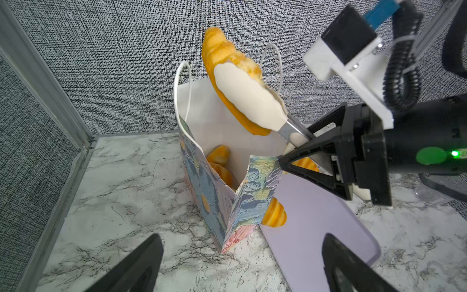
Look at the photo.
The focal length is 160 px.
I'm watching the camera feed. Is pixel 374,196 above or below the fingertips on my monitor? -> above
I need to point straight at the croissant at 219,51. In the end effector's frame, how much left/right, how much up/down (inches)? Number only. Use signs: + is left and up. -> +0.8, +3.9
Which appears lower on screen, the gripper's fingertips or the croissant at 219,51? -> the gripper's fingertips
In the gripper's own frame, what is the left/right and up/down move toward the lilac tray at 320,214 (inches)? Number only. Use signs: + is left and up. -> -8.9, -10.4
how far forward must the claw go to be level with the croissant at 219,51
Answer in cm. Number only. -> 15.2
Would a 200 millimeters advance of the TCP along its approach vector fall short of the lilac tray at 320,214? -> yes
